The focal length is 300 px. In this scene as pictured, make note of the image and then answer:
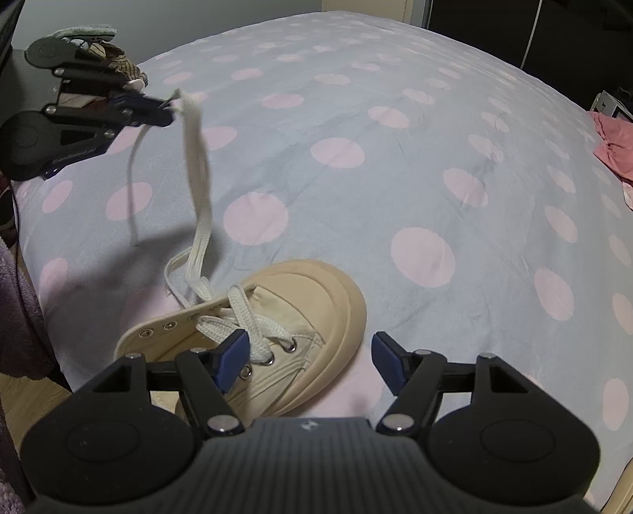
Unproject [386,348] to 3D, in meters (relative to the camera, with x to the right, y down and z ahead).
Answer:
(0.029, 0.037, 0.115)

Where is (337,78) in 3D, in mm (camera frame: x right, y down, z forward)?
(44, -378, 546)

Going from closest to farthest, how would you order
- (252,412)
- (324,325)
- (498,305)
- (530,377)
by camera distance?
(252,412) → (324,325) → (530,377) → (498,305)

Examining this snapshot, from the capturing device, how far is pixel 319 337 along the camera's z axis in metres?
0.188

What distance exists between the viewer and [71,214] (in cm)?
32.1

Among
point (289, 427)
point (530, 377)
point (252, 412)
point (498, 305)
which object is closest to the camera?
point (289, 427)

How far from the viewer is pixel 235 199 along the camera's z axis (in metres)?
0.327

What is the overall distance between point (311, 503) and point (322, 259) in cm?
25.6

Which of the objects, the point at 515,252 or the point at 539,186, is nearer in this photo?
the point at 515,252

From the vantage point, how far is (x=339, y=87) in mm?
516

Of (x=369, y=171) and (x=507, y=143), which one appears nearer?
(x=369, y=171)

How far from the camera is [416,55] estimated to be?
0.729 m

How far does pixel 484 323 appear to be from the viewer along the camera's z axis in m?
0.252

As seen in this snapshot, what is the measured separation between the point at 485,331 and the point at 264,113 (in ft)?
1.438

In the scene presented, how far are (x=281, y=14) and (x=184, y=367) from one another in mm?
2529

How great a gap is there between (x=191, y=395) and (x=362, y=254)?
9.50 inches

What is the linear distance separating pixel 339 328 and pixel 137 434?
0.519 ft

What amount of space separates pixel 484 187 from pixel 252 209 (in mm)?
316

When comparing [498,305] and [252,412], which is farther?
[498,305]

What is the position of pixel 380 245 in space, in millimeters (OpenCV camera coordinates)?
(65, -12, 299)

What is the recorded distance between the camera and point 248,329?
17.1 cm

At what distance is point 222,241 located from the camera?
0.294m

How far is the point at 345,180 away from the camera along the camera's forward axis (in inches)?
13.87
